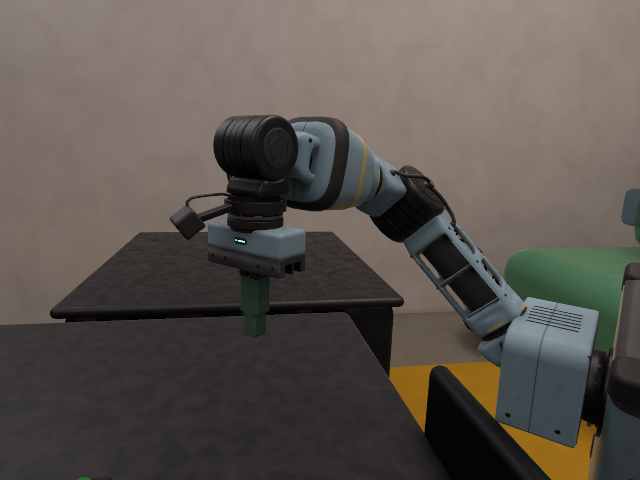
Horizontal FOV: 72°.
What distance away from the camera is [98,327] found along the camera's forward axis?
1.260 m

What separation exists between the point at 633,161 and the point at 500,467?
4707mm

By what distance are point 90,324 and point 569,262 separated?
268.3cm

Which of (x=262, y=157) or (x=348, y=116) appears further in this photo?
(x=348, y=116)

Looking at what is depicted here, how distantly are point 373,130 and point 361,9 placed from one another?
94.6 centimetres

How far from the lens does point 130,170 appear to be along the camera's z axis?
3.461 meters

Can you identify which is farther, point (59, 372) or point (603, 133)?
point (603, 133)

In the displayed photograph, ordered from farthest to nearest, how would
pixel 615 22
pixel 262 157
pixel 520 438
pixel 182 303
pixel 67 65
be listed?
pixel 615 22 > pixel 67 65 > pixel 520 438 > pixel 182 303 > pixel 262 157

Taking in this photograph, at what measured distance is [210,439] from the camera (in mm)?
797

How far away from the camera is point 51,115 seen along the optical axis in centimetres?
328.4

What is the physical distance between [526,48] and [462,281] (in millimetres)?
3916

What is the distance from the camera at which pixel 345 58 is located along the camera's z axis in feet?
11.711

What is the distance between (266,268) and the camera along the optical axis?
471mm

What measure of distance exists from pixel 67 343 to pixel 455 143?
3488 mm

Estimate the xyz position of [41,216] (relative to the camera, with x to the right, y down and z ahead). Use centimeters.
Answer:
(-216.3, -18.3, 341.7)

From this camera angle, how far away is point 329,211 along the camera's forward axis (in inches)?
150.06

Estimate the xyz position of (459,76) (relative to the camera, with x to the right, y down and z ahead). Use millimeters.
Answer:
(1194, -1399, 3765)

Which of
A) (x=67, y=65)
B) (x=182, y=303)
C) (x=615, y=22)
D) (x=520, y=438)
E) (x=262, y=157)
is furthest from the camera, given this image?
(x=615, y=22)

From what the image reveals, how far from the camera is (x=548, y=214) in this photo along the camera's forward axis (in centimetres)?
419.4

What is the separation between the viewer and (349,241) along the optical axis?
12.797 feet

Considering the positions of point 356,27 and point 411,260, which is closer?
point 356,27

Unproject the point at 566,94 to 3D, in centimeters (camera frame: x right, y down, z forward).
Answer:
(222.5, -131.3, 397.1)

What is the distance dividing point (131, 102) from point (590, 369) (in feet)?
11.552
